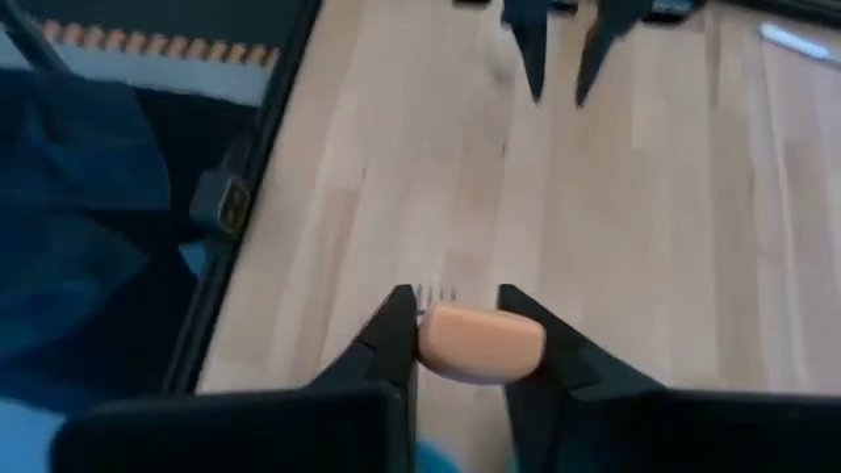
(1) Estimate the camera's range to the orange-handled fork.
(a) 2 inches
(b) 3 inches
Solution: (b) 3 inches
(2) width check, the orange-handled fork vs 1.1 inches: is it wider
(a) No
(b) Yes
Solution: (a) No
